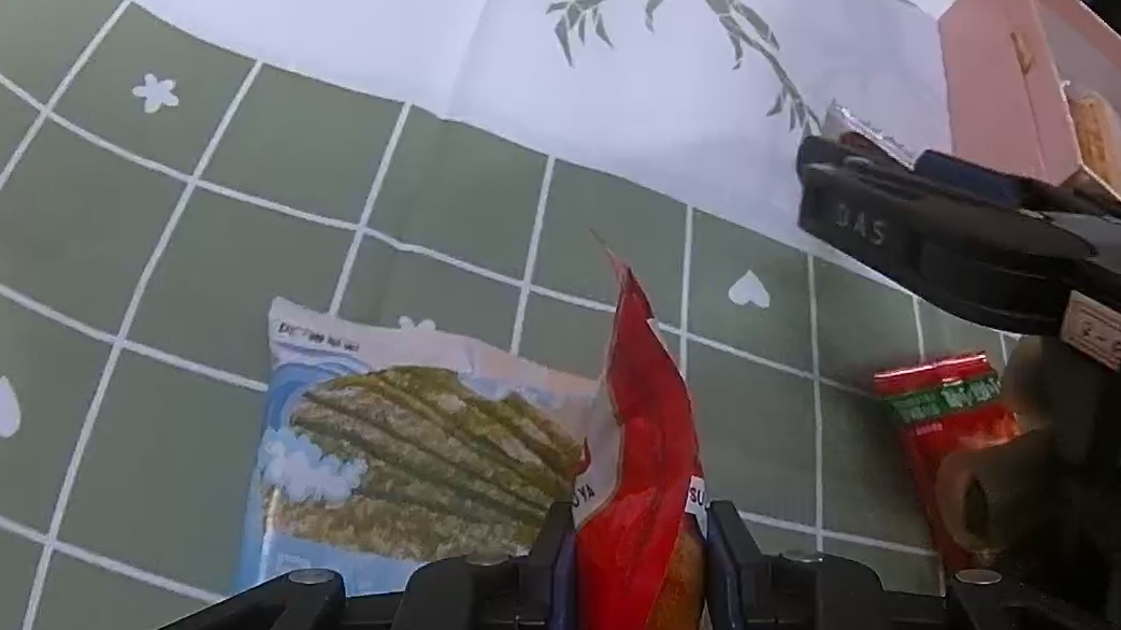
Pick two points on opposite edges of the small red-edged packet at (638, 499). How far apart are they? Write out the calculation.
Real size ≈ 2.2 cm
Edge pixels: (574, 499), (704, 499)
Size in the image = 704 − 574 = 130 px
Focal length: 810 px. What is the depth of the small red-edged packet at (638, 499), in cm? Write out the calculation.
Depth = focal length × real size ÷ size in the image = 810 × 2.2 ÷ 130 = 13.7 cm
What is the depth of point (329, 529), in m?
0.147
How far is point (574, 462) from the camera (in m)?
0.180
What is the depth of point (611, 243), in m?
0.234
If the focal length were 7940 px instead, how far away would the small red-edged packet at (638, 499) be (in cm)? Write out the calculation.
Depth = focal length × real size ÷ size in the image = 7940 × 2.2 ÷ 130 = 134.4 cm
